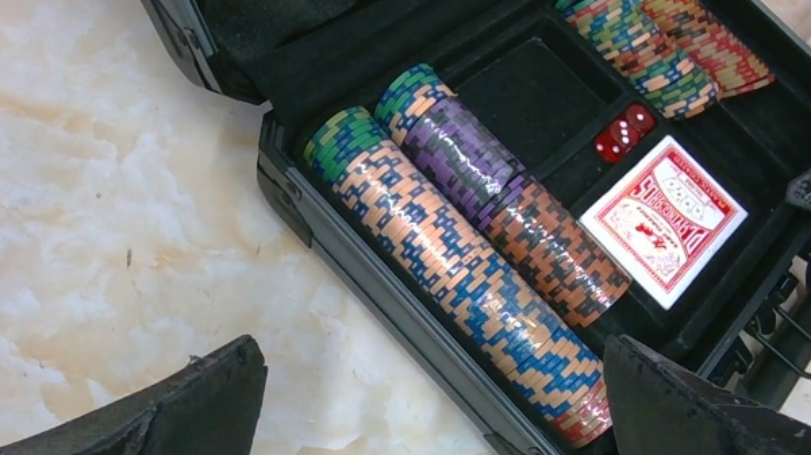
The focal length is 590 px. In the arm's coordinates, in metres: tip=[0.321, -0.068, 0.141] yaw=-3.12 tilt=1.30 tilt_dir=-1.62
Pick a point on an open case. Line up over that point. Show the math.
Open case: pixel (384, 289)
Spot straight below the gripper: (358, 430)
Gap right in the image ≈ 0.002 m
Gap up in the image ≈ 0.053 m
Image right, in the arm's axes = (cos(yaw), sin(yaw)) = (cos(-3.12), sin(-3.12)) = (-1.000, -0.022)
Image up, in the arm's axes = (-sin(yaw), cos(yaw)) = (0.022, -1.000)
Move = gap right × image right + gap up × image up = 0.002 × (-1.000, -0.022) + 0.053 × (0.022, -1.000) = (-0.001, -0.053) m
Goal = tip + move = (0.321, -0.068) + (-0.001, -0.053) = (0.320, -0.121) m
Length of the move = √((-0.001)² + (-0.053)²) = 0.053 m
Lined up before the move (within 0.02 m)? 0.053 ≥ 0.02, so no
